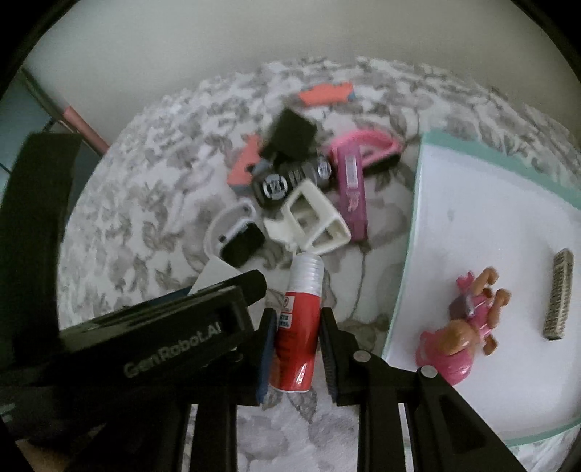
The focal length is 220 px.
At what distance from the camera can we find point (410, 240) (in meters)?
0.13

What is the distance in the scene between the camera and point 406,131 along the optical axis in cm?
18.7

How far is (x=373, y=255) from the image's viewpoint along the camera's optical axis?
0.524 feet

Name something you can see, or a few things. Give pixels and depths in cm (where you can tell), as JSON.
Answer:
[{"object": "red-and-white glue stick", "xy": [300, 327], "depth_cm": 10.4}, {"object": "pink stapler", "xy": [352, 189], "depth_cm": 16.2}, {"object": "small grey brush", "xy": [559, 294]}]

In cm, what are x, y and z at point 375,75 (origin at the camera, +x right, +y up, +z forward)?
(12.2, 27.1, 23.7)

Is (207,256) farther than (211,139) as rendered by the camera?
No

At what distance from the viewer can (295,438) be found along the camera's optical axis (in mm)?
127

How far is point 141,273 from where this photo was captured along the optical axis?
22.6cm

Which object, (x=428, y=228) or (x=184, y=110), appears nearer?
(x=428, y=228)

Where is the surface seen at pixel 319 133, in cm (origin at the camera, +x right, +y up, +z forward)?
(2.7, 13.4, 21.8)

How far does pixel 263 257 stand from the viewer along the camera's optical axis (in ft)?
0.61

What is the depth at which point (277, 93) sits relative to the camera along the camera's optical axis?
27.6 centimetres

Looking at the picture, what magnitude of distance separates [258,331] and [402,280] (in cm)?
8.7

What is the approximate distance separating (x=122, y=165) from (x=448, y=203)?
0.61m

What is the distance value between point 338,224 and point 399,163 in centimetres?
9.7

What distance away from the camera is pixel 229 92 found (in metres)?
0.33

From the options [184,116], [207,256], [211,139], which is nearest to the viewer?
[207,256]

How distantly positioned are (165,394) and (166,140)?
43.7 cm
